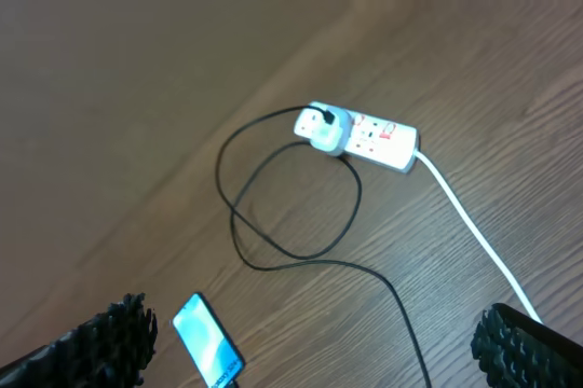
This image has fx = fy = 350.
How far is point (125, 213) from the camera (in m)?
0.755
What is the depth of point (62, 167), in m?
0.603
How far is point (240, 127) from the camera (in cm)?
68.4
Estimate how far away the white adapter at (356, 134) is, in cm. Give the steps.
Real size: about 6.7 cm
Opposite edges: (351, 154), (362, 113)
Size in the image = sqrt((362 - 351)^2 + (154 - 113)^2) = 42 px
Depth = focal length * real size / size in the image = 350 * 6.7 / 42 = 55.8 cm
